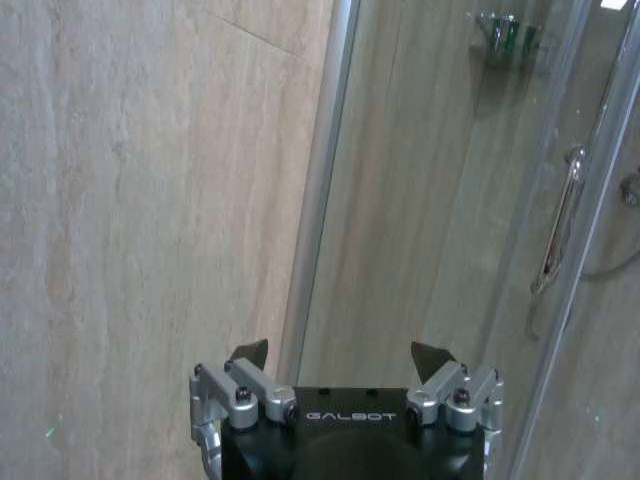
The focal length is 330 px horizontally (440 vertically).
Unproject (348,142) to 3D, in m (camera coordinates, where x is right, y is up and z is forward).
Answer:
(0.047, 0.146, 0.639)

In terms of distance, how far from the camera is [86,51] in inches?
14.93

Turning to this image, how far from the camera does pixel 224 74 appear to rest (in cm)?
50.0

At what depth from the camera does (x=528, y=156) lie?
1.447ft

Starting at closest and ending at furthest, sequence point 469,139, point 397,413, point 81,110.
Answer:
point 397,413, point 81,110, point 469,139

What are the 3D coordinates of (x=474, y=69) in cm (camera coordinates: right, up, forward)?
(22.3, 19.3, 48.7)

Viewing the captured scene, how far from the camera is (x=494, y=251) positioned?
473mm

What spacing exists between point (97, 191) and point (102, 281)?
0.096 meters

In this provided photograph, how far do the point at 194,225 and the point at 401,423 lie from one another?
473 millimetres

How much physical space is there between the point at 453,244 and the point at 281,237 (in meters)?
0.327

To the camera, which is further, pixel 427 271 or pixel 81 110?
pixel 427 271

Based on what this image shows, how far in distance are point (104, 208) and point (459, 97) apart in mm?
519

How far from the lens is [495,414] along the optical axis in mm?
139

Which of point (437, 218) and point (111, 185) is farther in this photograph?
point (437, 218)

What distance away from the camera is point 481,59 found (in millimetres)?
480

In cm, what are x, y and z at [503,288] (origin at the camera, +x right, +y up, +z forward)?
(25.6, -4.9, 46.7)

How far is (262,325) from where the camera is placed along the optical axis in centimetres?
68.9

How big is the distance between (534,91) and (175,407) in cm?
67.9

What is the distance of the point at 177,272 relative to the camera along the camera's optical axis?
525 mm

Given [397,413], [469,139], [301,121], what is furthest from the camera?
[301,121]

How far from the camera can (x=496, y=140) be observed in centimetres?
46.9

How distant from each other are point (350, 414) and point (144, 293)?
0.465m

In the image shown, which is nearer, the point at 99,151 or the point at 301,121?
the point at 99,151
